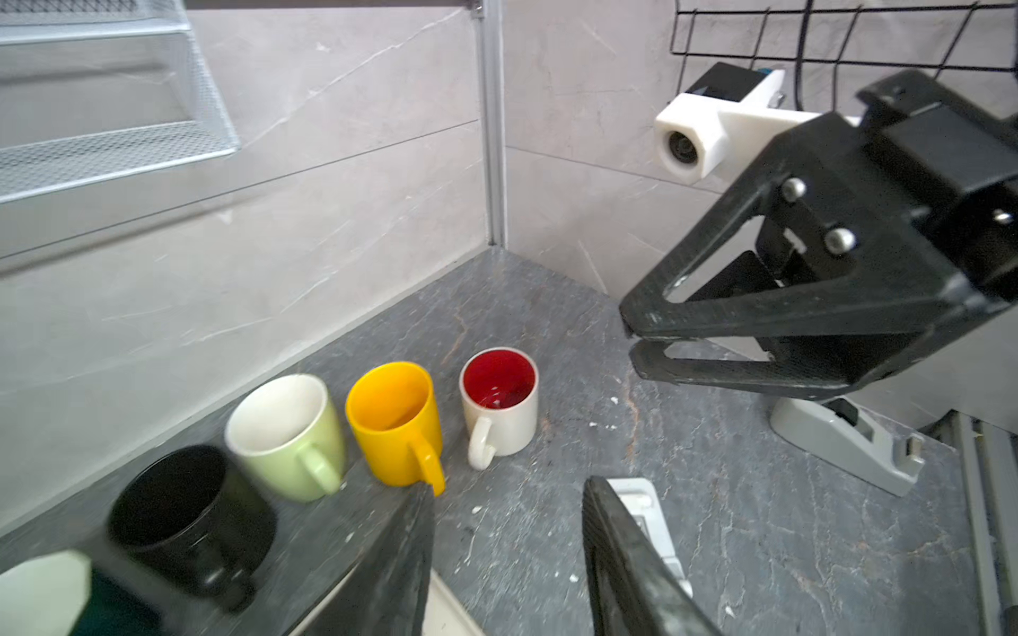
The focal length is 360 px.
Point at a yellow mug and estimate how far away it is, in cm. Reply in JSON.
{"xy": [390, 400], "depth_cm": 38.6}
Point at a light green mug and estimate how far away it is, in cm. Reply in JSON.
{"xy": [305, 449], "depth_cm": 30.9}
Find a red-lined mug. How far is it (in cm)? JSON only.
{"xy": [500, 372], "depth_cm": 42.4}
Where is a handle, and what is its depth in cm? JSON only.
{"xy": [479, 451], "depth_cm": 34.5}
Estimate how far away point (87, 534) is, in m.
0.349
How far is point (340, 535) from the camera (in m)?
0.343
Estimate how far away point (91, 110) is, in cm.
32.6
